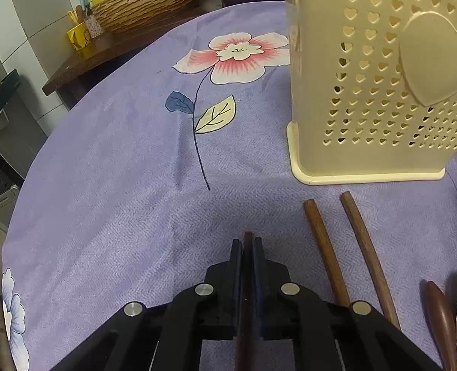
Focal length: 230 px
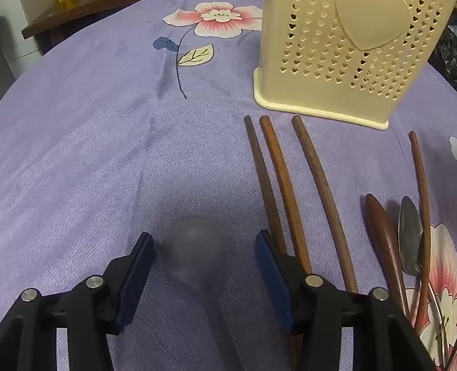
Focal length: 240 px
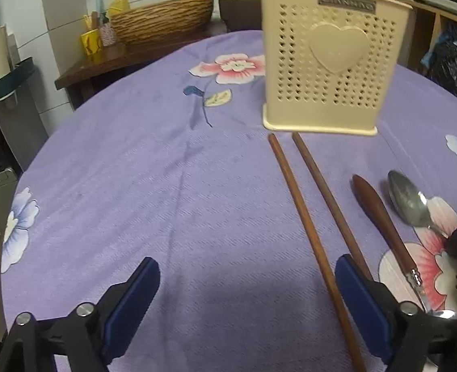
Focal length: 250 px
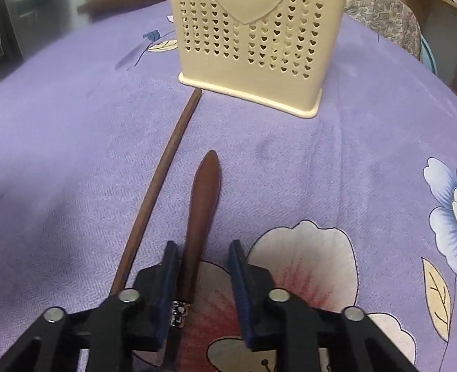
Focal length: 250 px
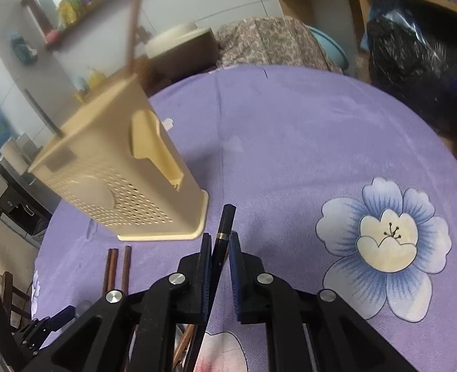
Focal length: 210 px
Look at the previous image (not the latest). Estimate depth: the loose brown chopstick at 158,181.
approx. 6.0 in
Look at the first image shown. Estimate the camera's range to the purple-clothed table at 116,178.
approx. 6.9 in
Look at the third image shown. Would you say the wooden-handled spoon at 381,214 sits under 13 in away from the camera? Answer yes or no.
yes
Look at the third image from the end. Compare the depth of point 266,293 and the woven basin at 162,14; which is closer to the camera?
point 266,293
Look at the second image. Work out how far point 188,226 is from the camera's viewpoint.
approx. 5.1 in
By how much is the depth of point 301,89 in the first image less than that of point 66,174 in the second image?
1.8 in
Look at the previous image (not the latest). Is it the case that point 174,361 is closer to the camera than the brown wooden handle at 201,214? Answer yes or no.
yes
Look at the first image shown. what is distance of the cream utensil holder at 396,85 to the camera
approx. 2.9 in
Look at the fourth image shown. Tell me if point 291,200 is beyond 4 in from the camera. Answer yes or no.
yes
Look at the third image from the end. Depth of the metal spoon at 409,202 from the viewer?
approx. 6.2 in
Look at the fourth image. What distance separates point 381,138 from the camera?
approx. 7.5 in
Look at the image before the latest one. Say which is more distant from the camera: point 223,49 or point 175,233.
point 223,49
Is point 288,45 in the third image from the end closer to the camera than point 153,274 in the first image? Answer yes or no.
no
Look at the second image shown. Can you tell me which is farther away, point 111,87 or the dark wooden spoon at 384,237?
point 111,87
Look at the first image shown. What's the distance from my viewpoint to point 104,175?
approx. 7.1 in
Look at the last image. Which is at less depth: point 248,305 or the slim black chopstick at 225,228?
point 248,305
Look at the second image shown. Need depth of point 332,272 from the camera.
approx. 4.7 in
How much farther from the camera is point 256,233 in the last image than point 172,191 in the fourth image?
1.4 in
